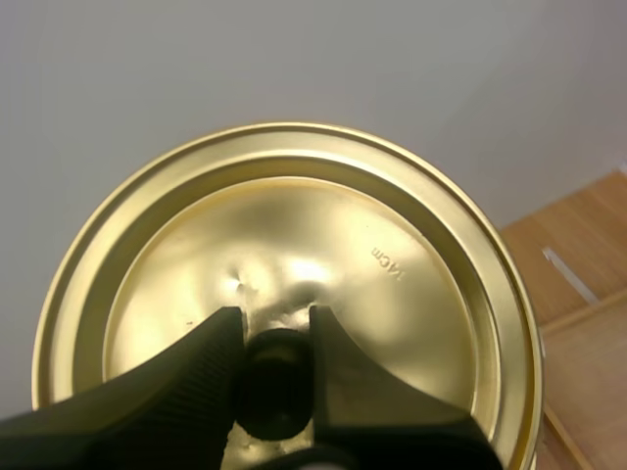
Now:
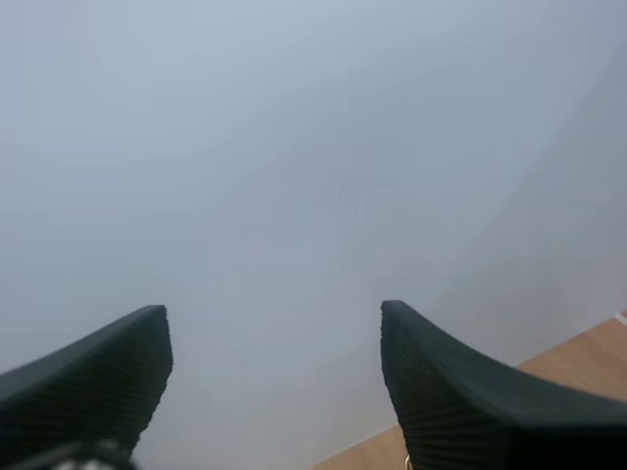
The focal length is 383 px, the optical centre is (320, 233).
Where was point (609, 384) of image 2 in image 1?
[601, 248]
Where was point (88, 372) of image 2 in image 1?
on the gripper
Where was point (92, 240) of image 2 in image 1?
out of view
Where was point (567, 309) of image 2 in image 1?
[571, 164]
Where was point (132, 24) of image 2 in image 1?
out of view
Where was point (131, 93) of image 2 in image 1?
out of view
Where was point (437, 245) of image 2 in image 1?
[435, 76]
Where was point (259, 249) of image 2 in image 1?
[137, 83]
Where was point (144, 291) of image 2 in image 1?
out of view
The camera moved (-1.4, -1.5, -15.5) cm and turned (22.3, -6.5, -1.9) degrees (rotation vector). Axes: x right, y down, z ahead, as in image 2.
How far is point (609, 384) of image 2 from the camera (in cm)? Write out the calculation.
Same point in image 1: (601, 248)
Lens distortion: small
Corrected for the turn = (601, 248) rotated by (-22.3, 6.5, 1.9) degrees = (709, 432)
Parallax in x = 709 − 609 = 100 px
Pixels from centre = 709 − 320 = 389 px
Depth = (focal length × move right − pixels from centre × move ahead) ÷ parallax = (383 × (-1.4) − 389 × (-15.5)) ÷ 100 = (-536.2 − (-6029.5)) ÷ 100 = 5493.3 ÷ 100 = 54.9 cm
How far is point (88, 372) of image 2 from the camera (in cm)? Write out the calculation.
Same point in image 1: it moves with the camera, so can't triangulate
Estimated depth ≈ 8.1 cm
